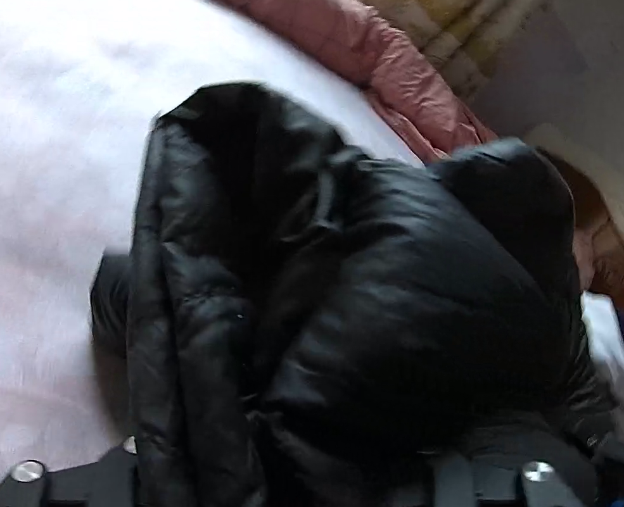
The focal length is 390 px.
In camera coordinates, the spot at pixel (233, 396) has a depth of 8.1 cm.
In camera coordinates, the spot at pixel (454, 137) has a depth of 90.7 cm.
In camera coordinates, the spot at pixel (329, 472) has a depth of 7.7 cm.
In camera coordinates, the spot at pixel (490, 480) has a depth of 7.2 cm.
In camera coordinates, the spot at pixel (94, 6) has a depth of 30.2 cm.
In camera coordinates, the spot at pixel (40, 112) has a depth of 16.9 cm.
